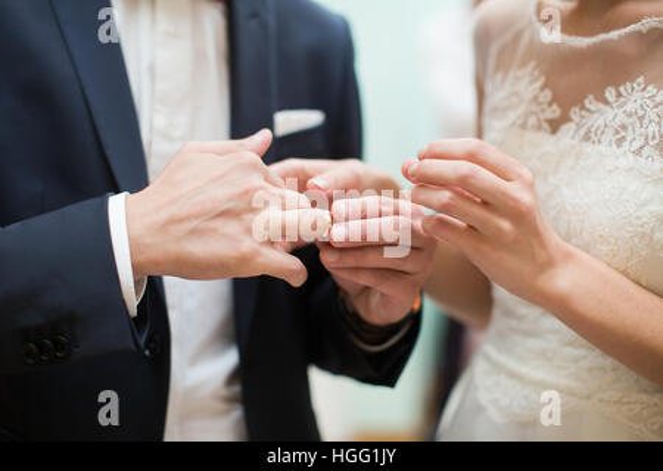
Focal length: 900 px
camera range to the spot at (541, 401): 925 millimeters
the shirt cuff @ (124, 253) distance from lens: 756 millimeters
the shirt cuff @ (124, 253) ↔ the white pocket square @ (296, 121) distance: 298 millimeters
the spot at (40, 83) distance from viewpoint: 819 millimeters
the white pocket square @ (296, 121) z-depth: 981 millimeters
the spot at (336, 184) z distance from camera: 872 millimeters
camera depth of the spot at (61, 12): 823 millimeters
